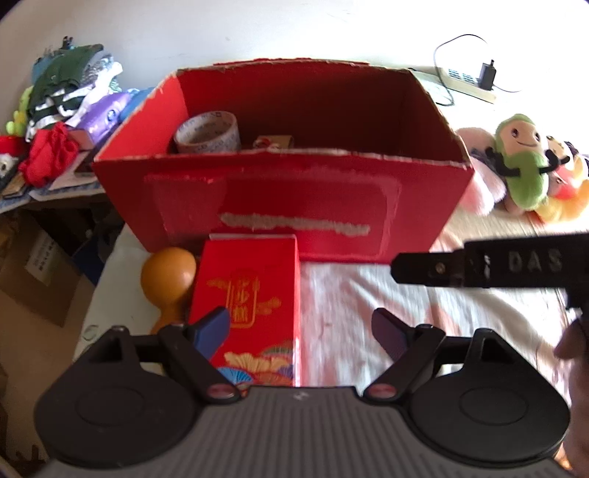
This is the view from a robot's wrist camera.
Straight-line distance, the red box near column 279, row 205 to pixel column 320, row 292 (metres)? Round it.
0.09 m
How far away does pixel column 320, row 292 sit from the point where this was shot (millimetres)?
234 mm
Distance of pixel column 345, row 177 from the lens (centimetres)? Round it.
16 cm
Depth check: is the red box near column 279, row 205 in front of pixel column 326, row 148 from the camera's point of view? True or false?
true
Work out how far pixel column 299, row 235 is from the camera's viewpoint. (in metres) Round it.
0.21 m
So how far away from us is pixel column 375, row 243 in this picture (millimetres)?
212 mm
